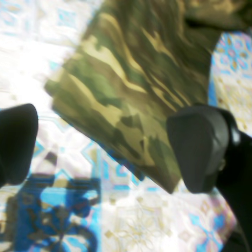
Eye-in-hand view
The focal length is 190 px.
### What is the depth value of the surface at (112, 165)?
~0.228m

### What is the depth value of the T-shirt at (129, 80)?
~0.262m

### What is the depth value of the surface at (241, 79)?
~0.338m

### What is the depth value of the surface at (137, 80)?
~0.266m

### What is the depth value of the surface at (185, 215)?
~0.235m

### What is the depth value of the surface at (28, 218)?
~0.189m

